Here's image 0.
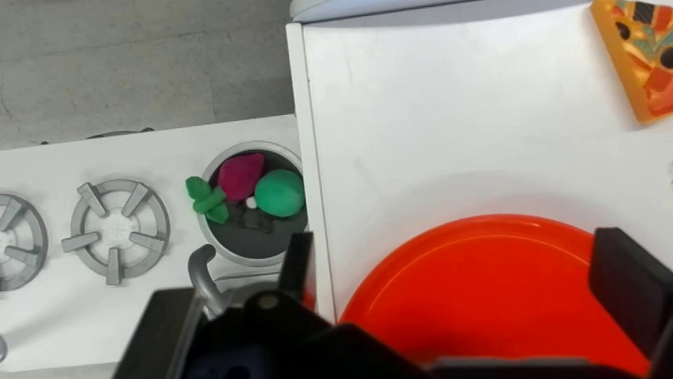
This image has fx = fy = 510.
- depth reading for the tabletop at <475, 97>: 275 millimetres.
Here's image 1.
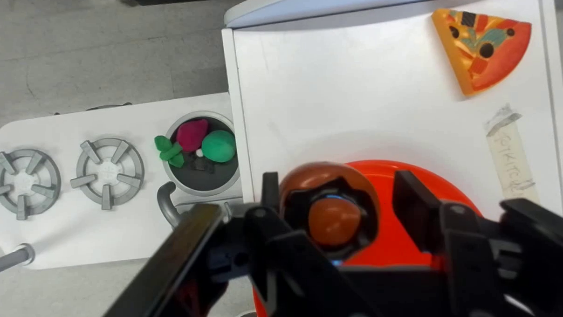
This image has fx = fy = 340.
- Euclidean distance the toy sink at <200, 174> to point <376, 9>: 514 millimetres.
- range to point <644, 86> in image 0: 249 millimetres.
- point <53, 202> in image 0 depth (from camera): 708 millimetres.
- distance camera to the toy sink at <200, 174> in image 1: 698 millimetres.
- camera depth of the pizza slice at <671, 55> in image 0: 249 millimetres.
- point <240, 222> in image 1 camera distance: 124 millimetres.
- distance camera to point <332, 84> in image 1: 274 millimetres.
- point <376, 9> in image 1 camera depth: 269 millimetres.
